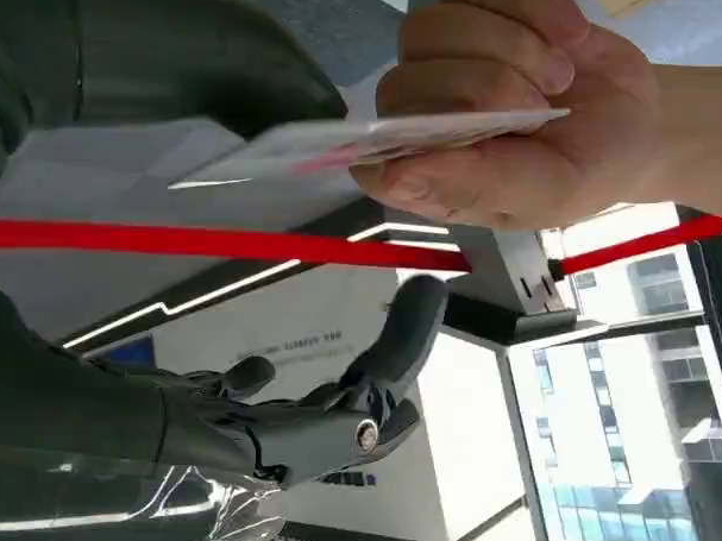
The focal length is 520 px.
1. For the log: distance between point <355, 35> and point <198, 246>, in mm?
about 1196 millimeters
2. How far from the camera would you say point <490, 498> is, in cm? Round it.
about 310 centimeters
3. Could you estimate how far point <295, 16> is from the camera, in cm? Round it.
about 150 centimeters
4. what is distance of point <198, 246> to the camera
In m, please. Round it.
about 0.72 meters
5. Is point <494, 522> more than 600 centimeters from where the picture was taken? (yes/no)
no
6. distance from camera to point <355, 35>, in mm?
about 1649 millimeters
